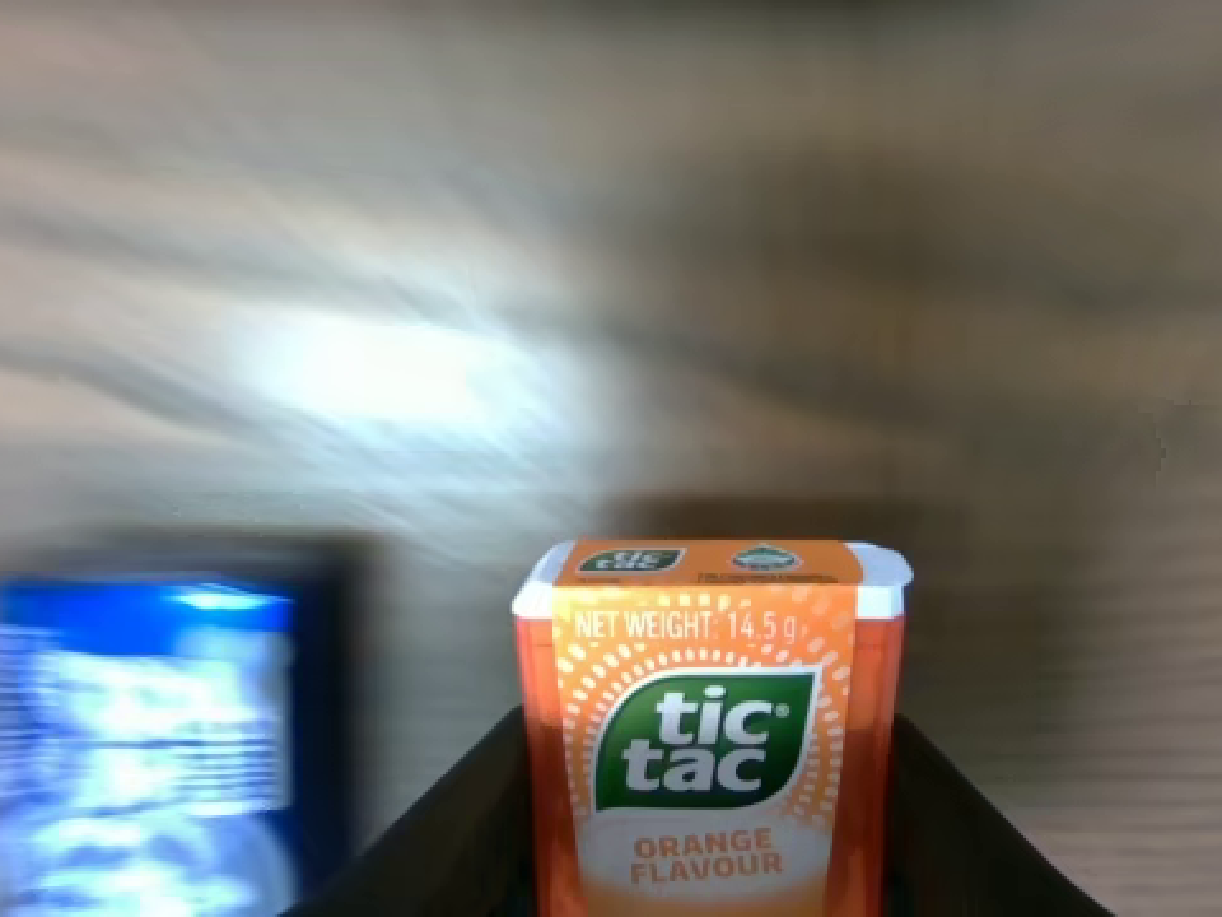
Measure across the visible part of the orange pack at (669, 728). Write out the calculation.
Real span ~ 3.5 cm
Edge pixels: (530, 728), (889, 728)
Span in pixels = 889 - 530 = 359 px
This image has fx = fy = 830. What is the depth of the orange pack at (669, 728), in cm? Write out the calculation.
Distance = focal length * real span / span in pixels = 830 * 3.5 / 359 = 8.1 cm
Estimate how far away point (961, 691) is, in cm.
12.6
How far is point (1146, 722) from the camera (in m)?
0.13
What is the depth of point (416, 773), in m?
0.12
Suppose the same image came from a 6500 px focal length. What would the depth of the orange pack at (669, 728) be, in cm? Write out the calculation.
Distance = focal length * real span / span in pixels = 6500 * 3.5 / 359 = 63.4 cm
